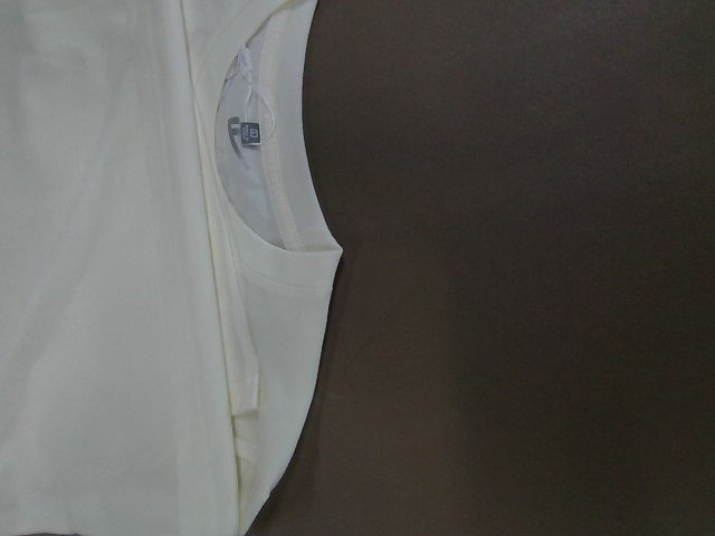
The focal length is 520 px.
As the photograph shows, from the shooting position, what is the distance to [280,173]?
12.23 inches

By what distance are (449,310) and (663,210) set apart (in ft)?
0.370

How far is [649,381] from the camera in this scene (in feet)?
0.791

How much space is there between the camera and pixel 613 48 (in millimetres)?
262

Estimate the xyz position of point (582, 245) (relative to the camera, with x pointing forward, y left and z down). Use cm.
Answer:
(25.6, -11.1, -1.1)

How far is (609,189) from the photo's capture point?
25.5 cm

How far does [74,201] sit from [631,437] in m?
0.366

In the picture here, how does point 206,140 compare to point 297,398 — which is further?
point 206,140

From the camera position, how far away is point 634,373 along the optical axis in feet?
0.798

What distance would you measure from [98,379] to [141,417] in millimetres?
41

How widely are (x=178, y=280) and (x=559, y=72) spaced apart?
0.251 meters

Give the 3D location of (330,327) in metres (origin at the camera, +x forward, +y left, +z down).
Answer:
(0.292, 0.016, 0.035)

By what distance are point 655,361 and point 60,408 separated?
353mm

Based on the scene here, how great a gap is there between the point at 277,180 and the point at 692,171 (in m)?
0.218

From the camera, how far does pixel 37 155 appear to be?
14.71 inches

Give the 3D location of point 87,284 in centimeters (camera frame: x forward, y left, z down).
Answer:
(34.6, 18.2, 1.2)

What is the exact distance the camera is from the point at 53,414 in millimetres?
341

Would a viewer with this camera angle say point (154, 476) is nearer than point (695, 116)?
No

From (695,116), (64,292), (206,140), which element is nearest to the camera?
(695,116)

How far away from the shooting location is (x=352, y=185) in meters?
0.298

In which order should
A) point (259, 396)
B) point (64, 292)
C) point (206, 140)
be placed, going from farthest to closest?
point (64, 292) > point (206, 140) > point (259, 396)

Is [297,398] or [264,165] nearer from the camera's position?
[297,398]

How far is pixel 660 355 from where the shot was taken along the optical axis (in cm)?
24.1
